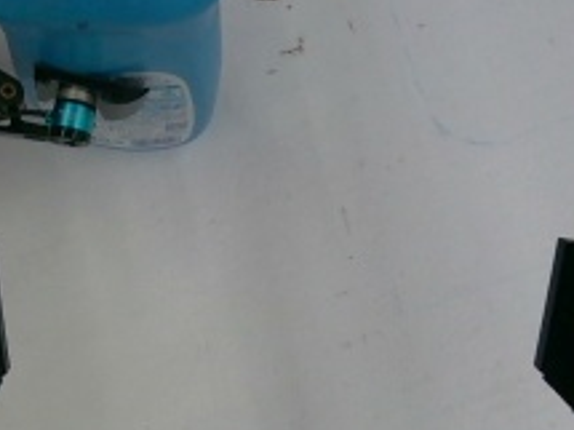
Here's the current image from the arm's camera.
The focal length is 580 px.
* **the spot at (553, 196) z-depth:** 33.8 cm
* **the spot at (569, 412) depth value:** 32.9 cm
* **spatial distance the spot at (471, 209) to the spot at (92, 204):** 20.4 cm
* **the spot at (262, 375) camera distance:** 30.5 cm
